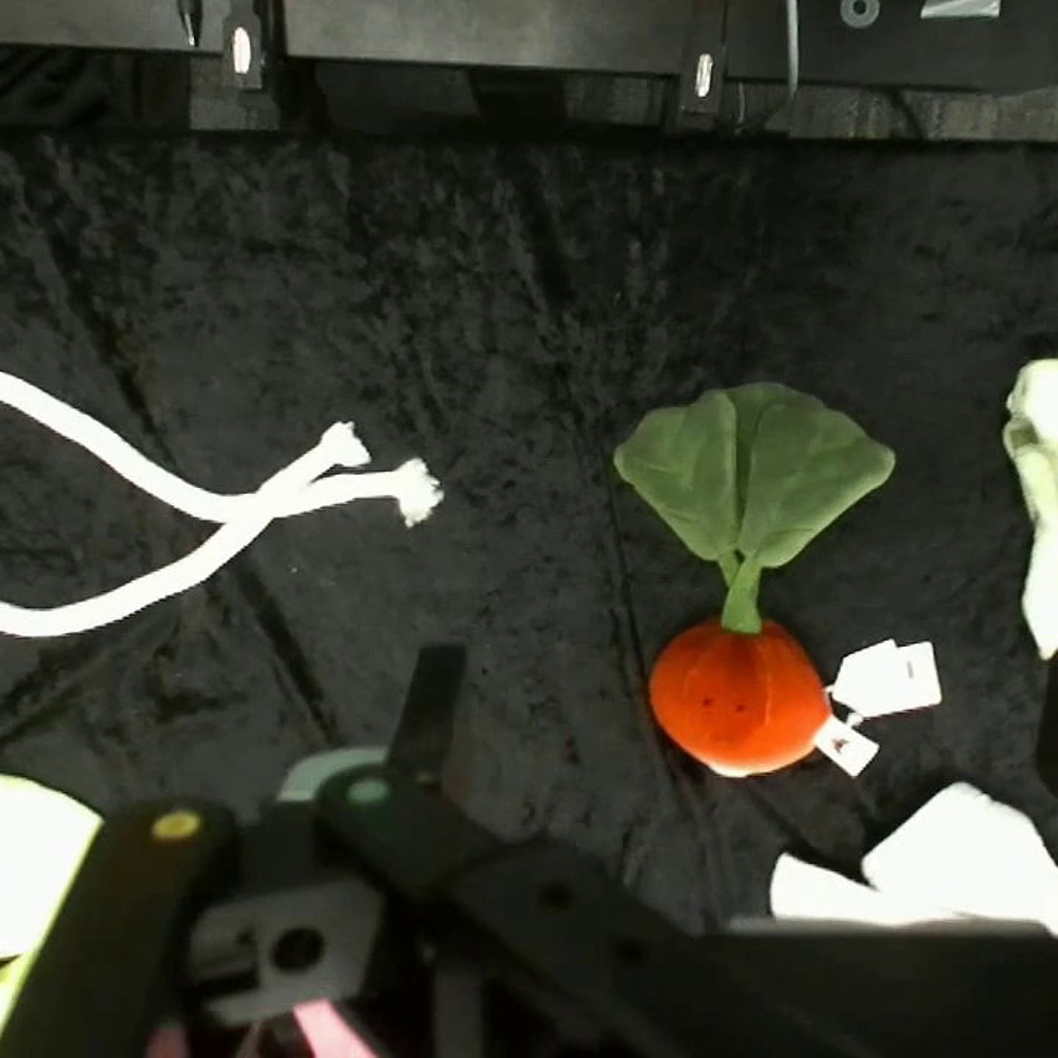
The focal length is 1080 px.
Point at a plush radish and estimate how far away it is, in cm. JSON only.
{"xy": [738, 698], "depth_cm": 49.1}
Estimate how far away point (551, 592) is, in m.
0.555
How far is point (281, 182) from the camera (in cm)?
52.4
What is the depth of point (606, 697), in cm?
56.3
